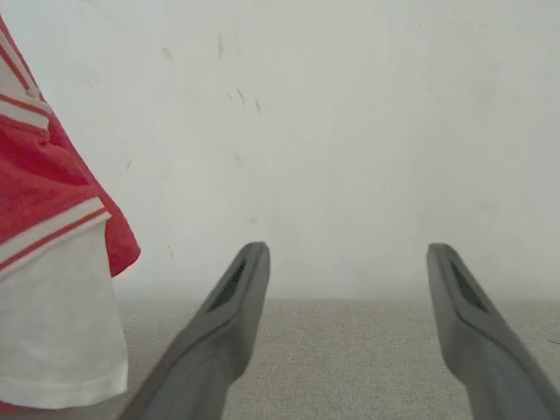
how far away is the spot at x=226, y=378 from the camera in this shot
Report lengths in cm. 8.5
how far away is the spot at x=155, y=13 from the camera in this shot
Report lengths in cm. 47.9
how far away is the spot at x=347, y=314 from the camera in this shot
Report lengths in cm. 42.9
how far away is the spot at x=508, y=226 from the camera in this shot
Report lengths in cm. 49.3
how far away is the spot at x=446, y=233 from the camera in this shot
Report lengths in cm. 51.5
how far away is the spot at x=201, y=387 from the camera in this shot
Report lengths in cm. 7.6
